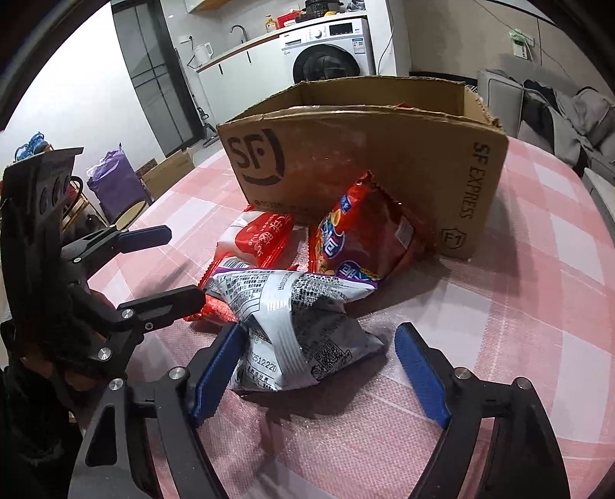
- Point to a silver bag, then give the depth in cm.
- [292, 326], 10.4cm
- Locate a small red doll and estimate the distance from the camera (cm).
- I don't see any small red doll in this image.
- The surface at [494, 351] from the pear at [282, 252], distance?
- The camera can't see the pear from here.
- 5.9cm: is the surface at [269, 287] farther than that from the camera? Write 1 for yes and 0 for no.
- 1
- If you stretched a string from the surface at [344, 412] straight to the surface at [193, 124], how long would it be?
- I'd say 311.3cm.
